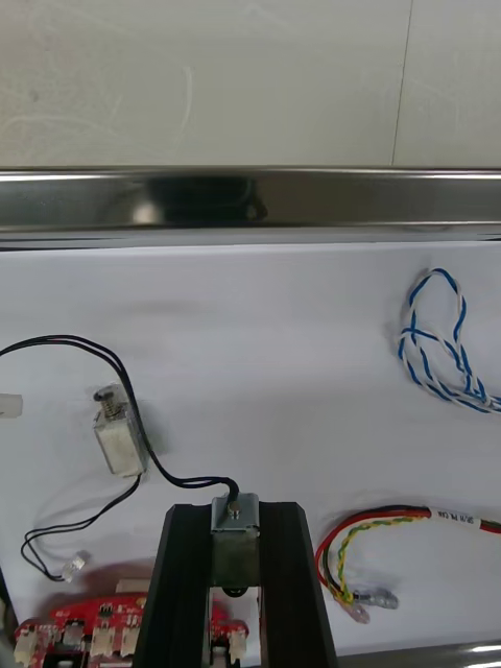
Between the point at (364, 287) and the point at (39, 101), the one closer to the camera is the point at (39, 101).
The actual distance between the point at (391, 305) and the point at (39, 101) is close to 111 mm.
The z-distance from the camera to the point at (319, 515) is 161 mm.
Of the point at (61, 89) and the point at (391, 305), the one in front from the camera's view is the point at (61, 89).
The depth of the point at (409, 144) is 111 mm.
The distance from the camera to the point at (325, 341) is 130 mm.
